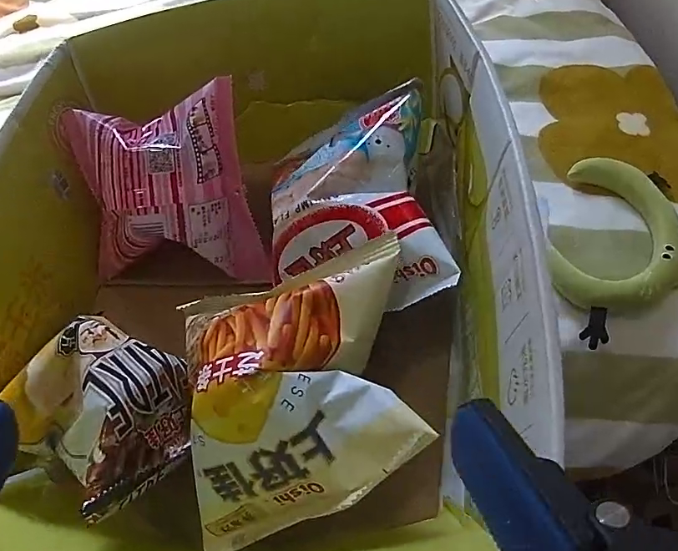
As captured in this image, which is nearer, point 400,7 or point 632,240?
point 400,7

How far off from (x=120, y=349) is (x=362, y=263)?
0.374 ft

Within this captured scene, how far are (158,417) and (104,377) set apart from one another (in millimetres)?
30

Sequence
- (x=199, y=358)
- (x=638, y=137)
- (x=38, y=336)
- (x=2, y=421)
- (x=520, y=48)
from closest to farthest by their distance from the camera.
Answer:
(x=2, y=421), (x=199, y=358), (x=38, y=336), (x=638, y=137), (x=520, y=48)

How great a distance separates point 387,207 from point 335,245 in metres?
0.031

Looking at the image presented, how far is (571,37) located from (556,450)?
2.541 ft

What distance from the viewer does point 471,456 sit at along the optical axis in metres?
0.109

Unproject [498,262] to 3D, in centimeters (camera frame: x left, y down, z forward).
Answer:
(-6.5, -0.5, 20.0)

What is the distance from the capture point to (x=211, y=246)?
11.46 inches

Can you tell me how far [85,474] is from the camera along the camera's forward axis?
188 mm

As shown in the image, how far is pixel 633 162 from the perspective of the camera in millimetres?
555

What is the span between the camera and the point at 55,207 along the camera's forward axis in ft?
0.912

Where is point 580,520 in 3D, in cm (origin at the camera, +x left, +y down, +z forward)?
(-4.5, 4.3, 7.7)

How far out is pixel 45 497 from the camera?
0.222 metres

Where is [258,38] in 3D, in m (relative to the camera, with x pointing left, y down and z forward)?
(0.046, -0.151, 0.301)

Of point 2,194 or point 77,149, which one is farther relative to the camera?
point 77,149

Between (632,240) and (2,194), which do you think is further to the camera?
(632,240)

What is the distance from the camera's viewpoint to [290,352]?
203mm

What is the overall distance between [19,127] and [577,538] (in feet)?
1.030

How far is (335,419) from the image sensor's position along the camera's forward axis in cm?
19.0

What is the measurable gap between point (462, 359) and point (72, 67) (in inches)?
11.85

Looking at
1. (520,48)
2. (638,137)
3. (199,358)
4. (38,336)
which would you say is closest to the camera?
(199,358)

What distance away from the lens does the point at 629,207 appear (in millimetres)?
530
